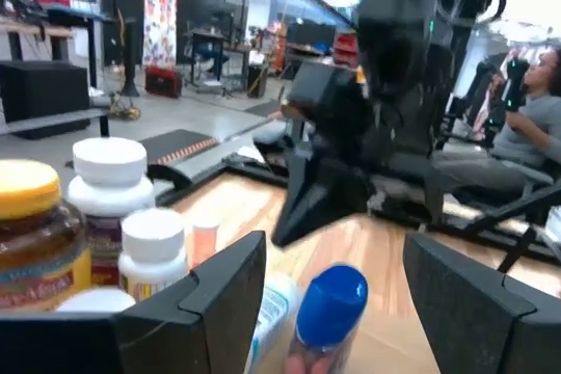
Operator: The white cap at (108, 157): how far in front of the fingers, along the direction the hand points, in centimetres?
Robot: roughly 14.9 centimetres
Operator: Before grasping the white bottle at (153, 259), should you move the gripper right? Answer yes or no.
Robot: no
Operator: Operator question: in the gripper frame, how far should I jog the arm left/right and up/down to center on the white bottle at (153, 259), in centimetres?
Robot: 12.4 centimetres left / 7.4 centimetres down
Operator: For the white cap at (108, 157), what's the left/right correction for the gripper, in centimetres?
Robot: 16.4 centimetres left
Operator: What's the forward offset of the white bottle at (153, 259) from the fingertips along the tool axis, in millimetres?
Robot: roughly 112 millimetres
